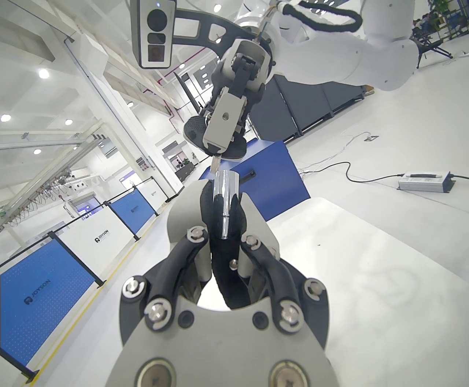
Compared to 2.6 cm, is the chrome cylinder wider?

Nope

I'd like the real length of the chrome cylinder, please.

5.0 cm

